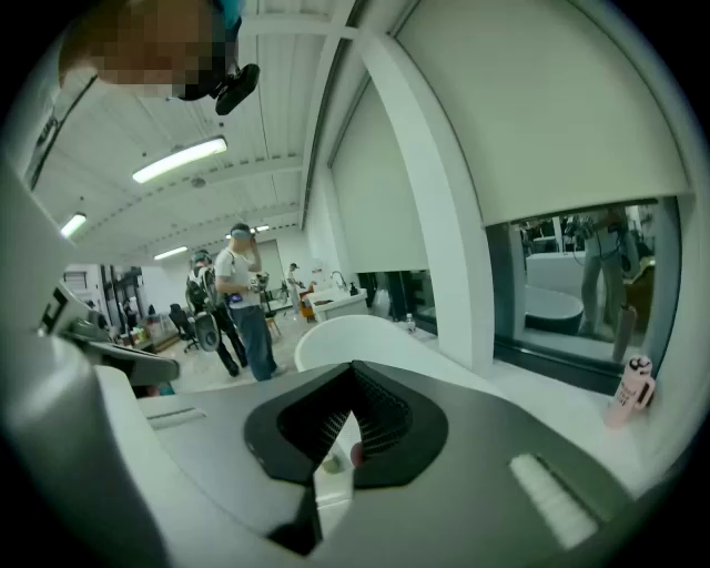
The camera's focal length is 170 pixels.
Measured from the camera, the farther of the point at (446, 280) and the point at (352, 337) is the point at (352, 337).
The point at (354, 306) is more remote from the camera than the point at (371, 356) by one foot.
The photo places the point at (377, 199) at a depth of five feet.
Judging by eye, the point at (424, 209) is two feet from the camera.
